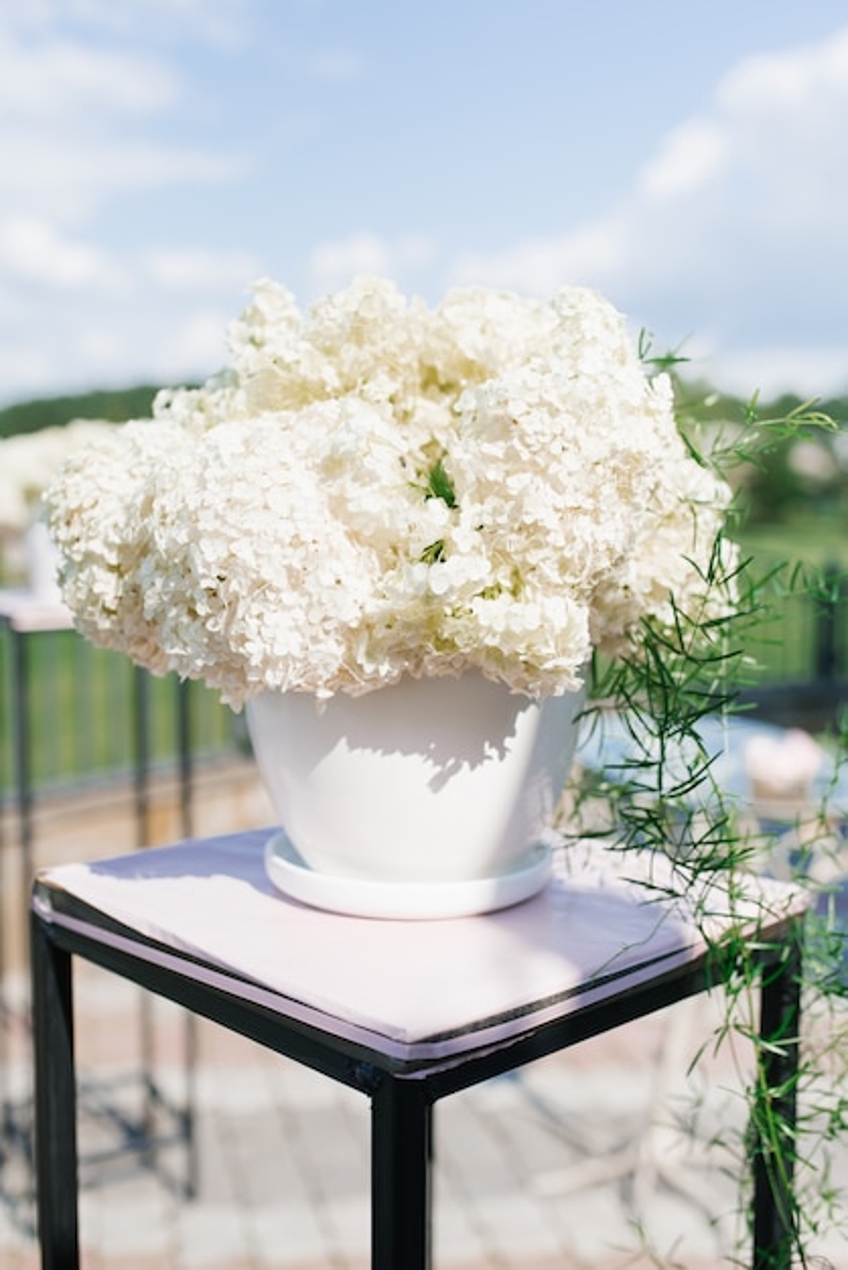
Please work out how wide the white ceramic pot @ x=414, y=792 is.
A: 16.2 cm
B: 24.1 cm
A
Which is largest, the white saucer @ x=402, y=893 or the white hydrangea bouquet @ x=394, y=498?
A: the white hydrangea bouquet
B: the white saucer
A
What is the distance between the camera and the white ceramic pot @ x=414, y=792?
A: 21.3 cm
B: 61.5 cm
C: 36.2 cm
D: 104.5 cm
D
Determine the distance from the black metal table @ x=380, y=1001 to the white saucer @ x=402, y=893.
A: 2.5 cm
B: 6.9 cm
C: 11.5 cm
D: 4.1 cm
C
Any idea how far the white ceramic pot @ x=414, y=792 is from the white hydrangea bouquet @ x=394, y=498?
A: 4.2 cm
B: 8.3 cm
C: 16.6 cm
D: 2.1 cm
C
